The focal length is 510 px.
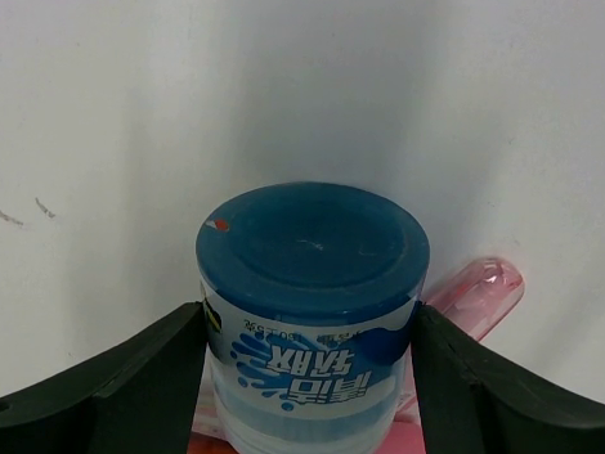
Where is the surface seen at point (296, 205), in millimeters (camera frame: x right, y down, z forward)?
(-2, -6, 153)

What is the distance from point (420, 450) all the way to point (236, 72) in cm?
16.5

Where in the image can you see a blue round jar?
[309, 252]

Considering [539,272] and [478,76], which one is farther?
[539,272]

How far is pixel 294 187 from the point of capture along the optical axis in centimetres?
16.1

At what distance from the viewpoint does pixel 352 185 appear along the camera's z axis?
0.165 metres

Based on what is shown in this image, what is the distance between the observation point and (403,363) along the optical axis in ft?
0.466

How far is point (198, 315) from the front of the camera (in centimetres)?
14.1

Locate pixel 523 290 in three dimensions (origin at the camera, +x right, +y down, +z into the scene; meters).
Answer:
(0.078, 0.022, 0.173)

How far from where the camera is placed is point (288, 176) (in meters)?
0.166

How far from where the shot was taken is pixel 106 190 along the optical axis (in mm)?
178

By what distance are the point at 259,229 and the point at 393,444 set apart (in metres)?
0.121

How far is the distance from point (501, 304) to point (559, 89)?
7.4 cm

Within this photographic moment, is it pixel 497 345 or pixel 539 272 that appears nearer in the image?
pixel 539 272

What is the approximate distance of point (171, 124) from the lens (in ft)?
0.530

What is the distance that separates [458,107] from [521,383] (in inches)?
3.56

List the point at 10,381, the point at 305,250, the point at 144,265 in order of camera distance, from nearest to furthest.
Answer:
1. the point at 305,250
2. the point at 144,265
3. the point at 10,381

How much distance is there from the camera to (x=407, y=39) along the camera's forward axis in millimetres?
139
